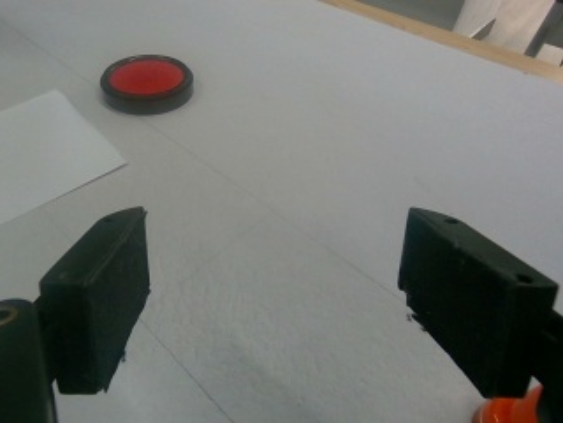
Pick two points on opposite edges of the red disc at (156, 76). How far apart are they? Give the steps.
Actual span ~ 5.5 cm
Opposite edges: (109, 76), (183, 76)
Span in pixels = 183 - 109 = 74 px
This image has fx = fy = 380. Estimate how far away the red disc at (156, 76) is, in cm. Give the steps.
Distance from the camera = focal length * actual span / span in pixels = 380 * 5.5 / 74 = 28.2 cm
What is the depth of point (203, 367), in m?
0.154
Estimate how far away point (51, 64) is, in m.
0.324
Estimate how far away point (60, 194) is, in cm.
21.7
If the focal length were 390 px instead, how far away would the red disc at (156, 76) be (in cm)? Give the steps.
Distance from the camera = focal length * actual span / span in pixels = 390 * 5.5 / 74 = 29.0 cm
